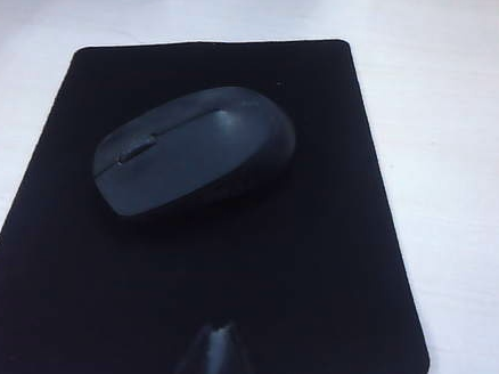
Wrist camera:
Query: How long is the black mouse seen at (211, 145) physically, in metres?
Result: About 0.097 m, I think.
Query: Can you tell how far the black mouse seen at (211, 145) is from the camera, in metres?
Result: Estimated at 0.236 m.
